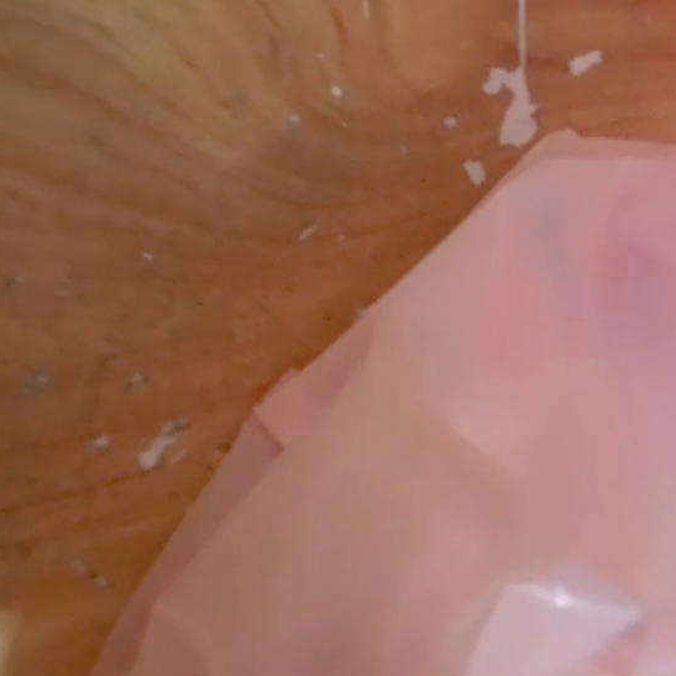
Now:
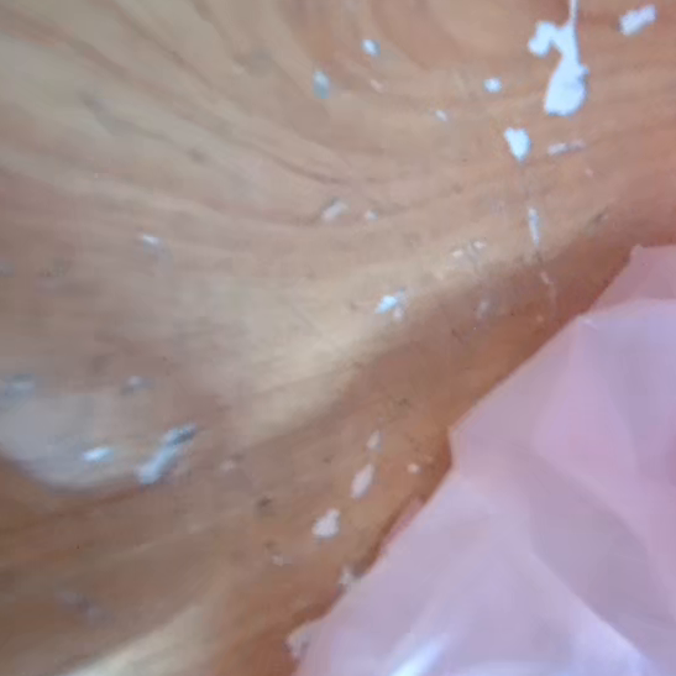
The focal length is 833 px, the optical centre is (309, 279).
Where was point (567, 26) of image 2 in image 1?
[518, 70]
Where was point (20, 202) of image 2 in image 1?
[39, 224]
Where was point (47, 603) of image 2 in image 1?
[61, 571]
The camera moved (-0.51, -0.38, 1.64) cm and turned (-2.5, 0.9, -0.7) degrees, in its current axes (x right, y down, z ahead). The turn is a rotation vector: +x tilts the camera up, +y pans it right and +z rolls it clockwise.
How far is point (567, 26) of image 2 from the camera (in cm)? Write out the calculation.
In image 1: (518, 70)
Lens distortion: small, but non-square pixels can throw off triangulation
Estimated depth ≈ 13.1 cm
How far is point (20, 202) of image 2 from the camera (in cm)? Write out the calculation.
In image 1: (39, 224)
Lens distortion: small
Without the rotation = (39, 224) rotated by (2.5, -0.9, 0.7) degrees = (24, 184)
Shift in y = 184 - 202 = -18 px
Pixels from centre = 184 - 279 = -95 px
Depth = (focal length × move down - pixels from centre × move ahead) / shift = (833 × (-0.38) - (-95) × 1.64) / (-18) = (-316.54 - (-155.8)) / (-18) = -160.74 / (-18) = 8.9 cm
